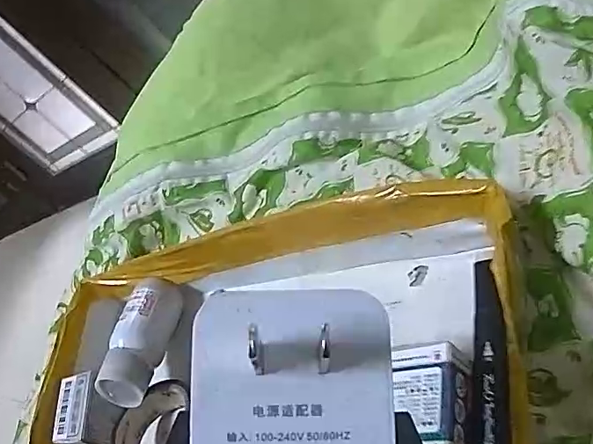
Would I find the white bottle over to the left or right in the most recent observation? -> left
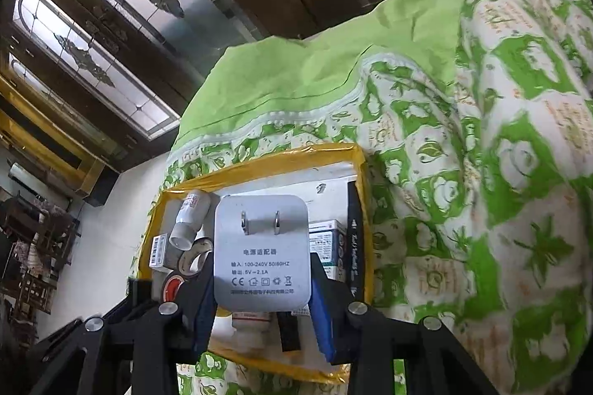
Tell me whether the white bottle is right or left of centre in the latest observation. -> left
